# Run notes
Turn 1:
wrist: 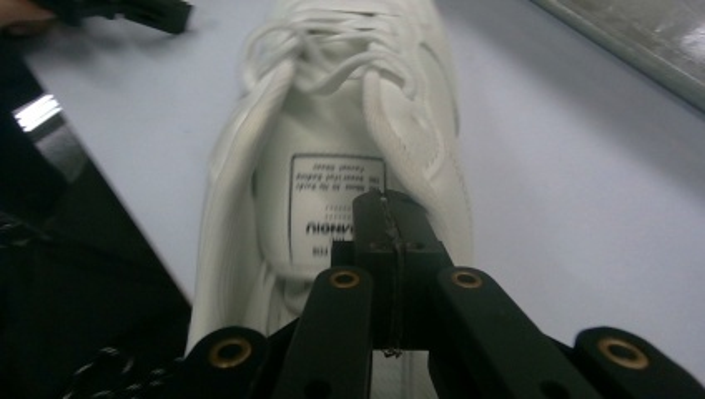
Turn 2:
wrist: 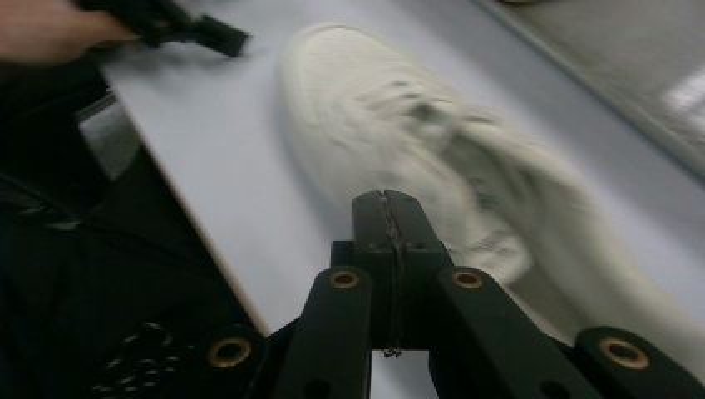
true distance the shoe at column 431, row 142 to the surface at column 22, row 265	14.4 inches
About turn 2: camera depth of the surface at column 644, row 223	8.8 inches
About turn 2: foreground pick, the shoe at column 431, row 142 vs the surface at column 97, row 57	The shoe at column 431, row 142
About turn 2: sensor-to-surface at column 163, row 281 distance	12.0 inches
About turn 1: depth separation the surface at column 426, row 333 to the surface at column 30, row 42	7.4 inches
